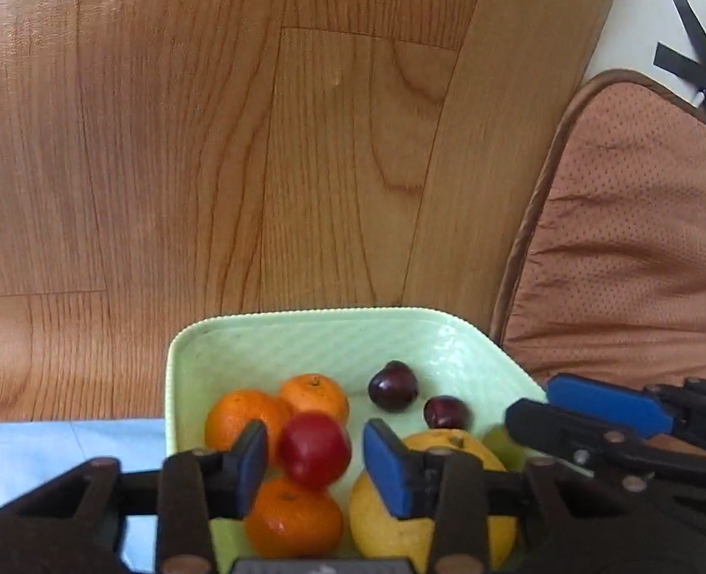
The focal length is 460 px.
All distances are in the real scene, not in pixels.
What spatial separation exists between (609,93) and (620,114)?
0.59 inches

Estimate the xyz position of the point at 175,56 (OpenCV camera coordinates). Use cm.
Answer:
(-7.5, -10.2, 17.2)

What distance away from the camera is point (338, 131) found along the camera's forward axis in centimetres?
21.9

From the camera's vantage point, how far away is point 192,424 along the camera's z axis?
0.596 feet

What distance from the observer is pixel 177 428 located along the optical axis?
160 mm

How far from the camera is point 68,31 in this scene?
14.8 centimetres

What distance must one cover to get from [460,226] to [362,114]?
95 mm

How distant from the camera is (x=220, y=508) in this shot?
95mm

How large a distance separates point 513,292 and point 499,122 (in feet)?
0.367

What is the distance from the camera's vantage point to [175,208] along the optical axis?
21.8 cm

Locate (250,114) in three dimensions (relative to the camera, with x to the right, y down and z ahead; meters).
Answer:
(-0.046, -0.081, 0.200)

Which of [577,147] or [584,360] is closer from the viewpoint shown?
[577,147]

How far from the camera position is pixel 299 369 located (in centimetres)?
24.9

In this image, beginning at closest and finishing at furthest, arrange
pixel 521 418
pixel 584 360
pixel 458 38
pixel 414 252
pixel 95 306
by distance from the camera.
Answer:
pixel 521 418
pixel 458 38
pixel 95 306
pixel 414 252
pixel 584 360

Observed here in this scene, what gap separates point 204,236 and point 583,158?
22.6 centimetres

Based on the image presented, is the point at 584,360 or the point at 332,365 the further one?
the point at 584,360

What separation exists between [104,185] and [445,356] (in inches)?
8.24

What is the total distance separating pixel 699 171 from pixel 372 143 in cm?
26.3

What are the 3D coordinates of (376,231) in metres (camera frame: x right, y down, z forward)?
(0.013, -0.031, 0.259)

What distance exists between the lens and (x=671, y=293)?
34.0cm

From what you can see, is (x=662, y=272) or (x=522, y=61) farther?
(x=662, y=272)

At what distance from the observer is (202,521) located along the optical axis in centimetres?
6.9

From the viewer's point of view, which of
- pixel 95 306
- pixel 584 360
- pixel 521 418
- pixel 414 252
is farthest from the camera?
pixel 584 360
